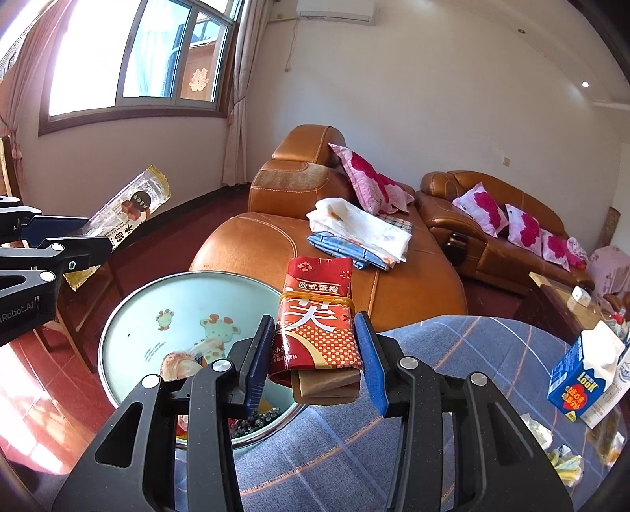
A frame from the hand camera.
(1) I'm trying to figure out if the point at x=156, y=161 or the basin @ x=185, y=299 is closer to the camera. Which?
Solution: basin @ x=185, y=299
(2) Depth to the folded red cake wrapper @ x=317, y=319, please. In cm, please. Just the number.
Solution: 11.9
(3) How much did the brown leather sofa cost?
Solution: Can't tell from the photo.
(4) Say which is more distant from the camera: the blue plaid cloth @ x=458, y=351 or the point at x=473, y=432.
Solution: blue plaid cloth @ x=458, y=351
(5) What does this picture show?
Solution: It shows robot grippers holding packets in a living room with brown leather sofas and a plaid-covered surface.
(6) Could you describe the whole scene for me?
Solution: A black gripper with blue-lined fingers holds a red and gold packet above a blue plaid surface in a living room, with a round pale green container beside it. Another gripper at the left holds a printed wrapper. Behind them are brown leather sofas with pink and white cushions, a window with curtains and a wall-mounted air conditioner.
